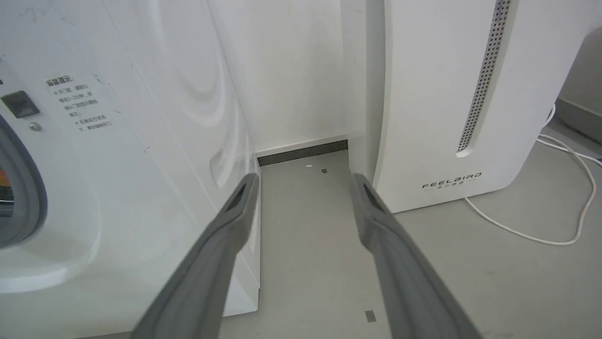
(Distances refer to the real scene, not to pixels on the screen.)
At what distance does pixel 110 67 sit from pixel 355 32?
0.373 m

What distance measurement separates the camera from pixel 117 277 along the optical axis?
12.85 inches

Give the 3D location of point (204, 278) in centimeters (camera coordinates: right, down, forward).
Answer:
(-2.6, 3.0, 6.2)

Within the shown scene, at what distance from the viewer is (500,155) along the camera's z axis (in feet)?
1.635

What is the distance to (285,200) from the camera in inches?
28.51

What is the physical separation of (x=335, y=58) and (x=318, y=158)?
34.5 cm

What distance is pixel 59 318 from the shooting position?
15.32 inches

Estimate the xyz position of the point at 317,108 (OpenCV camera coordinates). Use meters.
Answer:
(0.057, -0.195, 0.766)

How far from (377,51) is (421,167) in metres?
0.257

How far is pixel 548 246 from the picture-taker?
0.466 m

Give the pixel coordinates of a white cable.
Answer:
[580, 227]

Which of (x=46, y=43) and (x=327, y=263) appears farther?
(x=327, y=263)

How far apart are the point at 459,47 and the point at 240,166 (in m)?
0.475

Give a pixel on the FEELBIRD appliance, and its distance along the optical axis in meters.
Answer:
(423, 94), 0.383 meters

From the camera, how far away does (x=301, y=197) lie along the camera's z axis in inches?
28.42

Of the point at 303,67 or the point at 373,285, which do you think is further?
the point at 303,67

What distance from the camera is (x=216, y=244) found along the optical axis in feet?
0.236

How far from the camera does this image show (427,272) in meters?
0.067
